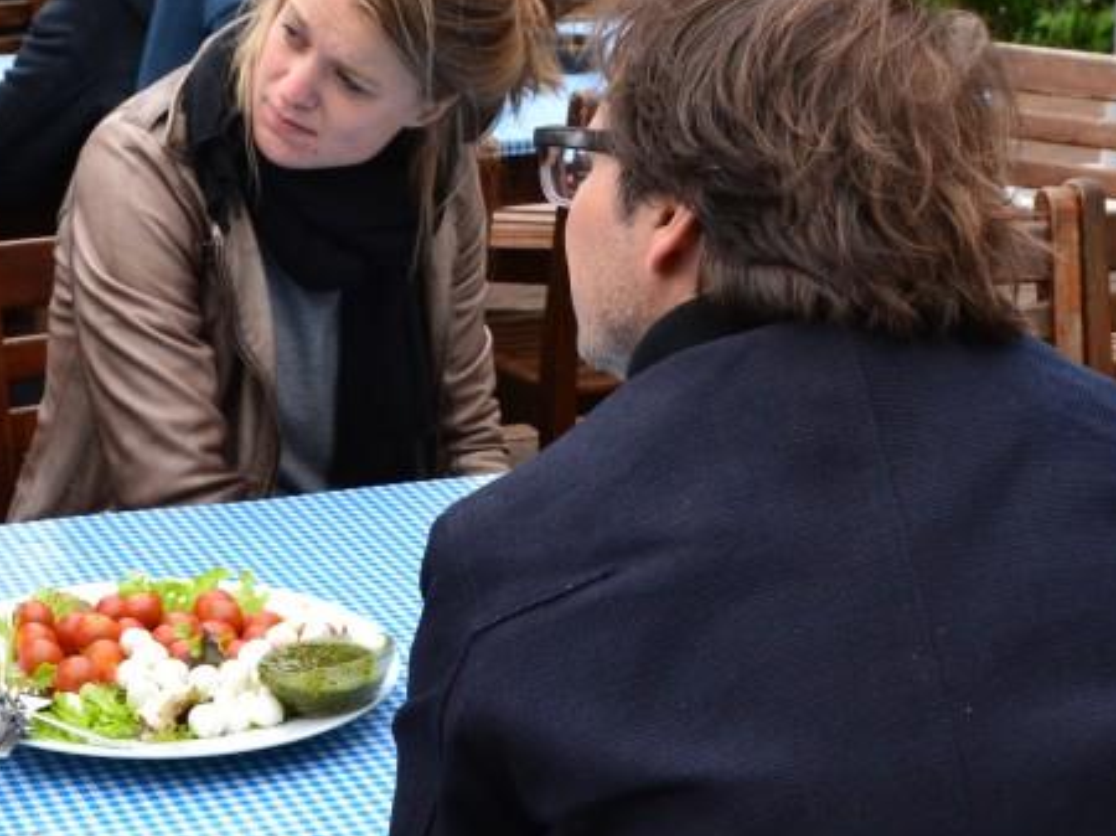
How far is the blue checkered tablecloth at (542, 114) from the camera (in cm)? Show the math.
Edges: (496, 153), (589, 72)
Actual size ≈ 21.9 cm
Size in pixels = sqrt((589 - 496)^2 + (153 - 72)^2) = 123 px
Focal length ≈ 2650 px
Depth = focal length * actual size / size in pixels = 2650 * 21.9 / 123 = 471.8 cm
